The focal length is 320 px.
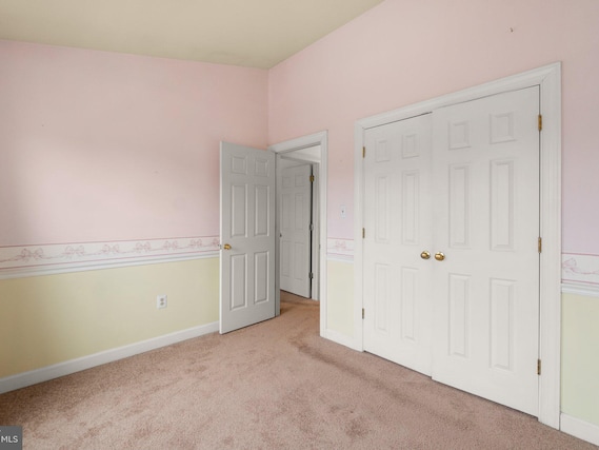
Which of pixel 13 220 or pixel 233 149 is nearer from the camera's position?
pixel 13 220

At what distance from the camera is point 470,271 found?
7.19 ft

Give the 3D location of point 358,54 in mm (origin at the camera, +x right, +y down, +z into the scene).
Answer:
(507, -1482, 2778)

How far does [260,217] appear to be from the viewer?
137 inches

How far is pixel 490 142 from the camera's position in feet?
6.86

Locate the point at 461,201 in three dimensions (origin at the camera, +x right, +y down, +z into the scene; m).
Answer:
(1.11, -0.16, 2.22)

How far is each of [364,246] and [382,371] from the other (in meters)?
1.00

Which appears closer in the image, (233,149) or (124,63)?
(124,63)

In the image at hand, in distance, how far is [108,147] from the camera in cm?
259

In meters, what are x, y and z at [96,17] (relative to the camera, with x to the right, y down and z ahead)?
(-1.43, -1.45, 2.16)

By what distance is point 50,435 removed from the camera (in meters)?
1.71

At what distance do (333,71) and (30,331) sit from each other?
327cm

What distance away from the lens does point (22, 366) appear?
2228 millimetres

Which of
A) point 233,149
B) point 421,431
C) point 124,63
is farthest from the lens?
point 233,149

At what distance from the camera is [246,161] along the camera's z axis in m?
3.35

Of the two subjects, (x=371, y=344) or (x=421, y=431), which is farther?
(x=371, y=344)

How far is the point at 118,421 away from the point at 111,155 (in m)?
1.97

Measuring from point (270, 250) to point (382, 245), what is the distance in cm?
139

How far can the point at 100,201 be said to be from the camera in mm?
2554

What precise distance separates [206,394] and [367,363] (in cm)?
129

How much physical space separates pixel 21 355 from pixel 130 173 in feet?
5.17

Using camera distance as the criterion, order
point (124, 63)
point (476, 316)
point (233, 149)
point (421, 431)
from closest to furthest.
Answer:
point (421, 431), point (476, 316), point (124, 63), point (233, 149)

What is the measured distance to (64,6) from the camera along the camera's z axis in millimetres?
2013
